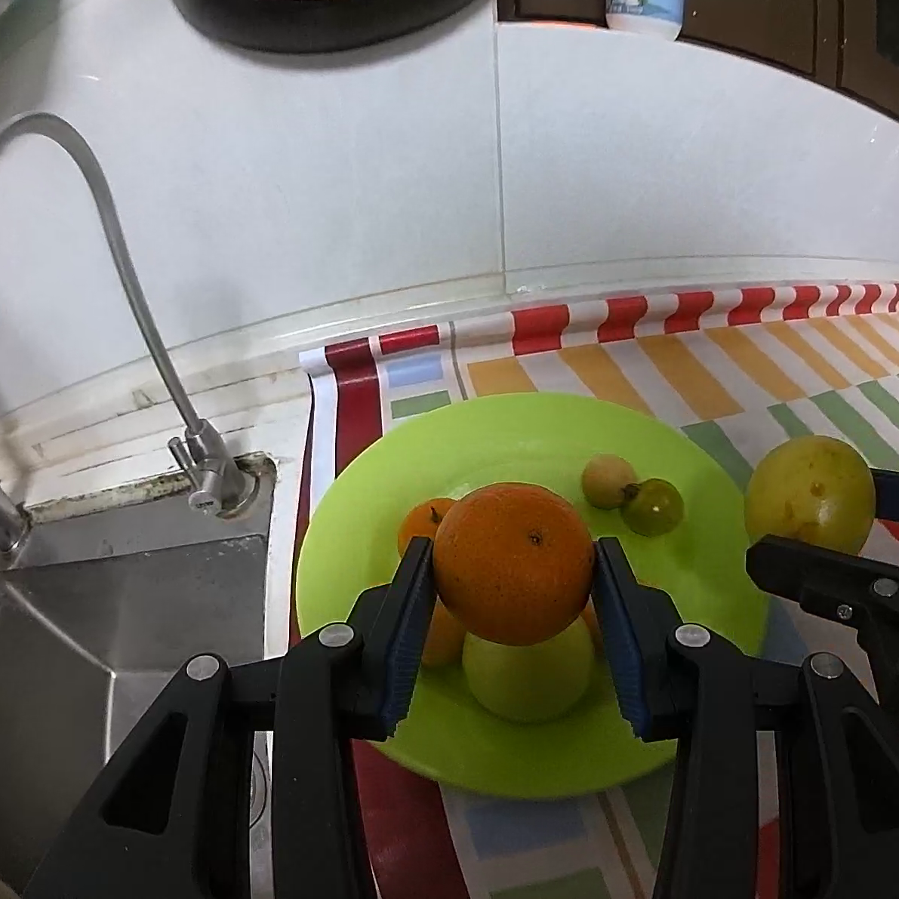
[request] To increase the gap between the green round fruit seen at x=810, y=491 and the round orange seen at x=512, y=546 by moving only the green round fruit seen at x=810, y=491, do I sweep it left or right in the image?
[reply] Right.
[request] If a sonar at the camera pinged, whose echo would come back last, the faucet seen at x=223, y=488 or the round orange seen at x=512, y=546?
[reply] The faucet.
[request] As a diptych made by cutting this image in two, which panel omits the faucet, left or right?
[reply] Right.
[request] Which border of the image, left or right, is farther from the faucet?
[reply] Right.
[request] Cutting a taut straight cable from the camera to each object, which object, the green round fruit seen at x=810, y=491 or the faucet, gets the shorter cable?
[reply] The green round fruit.
